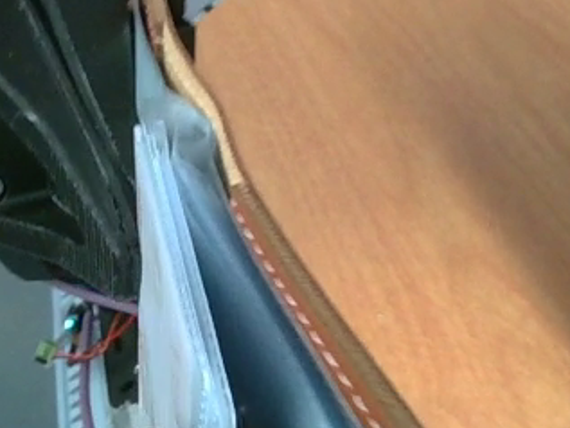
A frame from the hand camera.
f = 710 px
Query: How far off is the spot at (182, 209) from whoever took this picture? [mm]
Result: around 105 mm
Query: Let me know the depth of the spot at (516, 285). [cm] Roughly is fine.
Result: around 34 cm
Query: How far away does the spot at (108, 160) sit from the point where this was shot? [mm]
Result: around 145 mm
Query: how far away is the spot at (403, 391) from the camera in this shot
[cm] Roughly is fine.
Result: around 34 cm
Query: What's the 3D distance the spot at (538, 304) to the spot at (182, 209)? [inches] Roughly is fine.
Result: around 10 in
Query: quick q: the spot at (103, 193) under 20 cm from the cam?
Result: yes
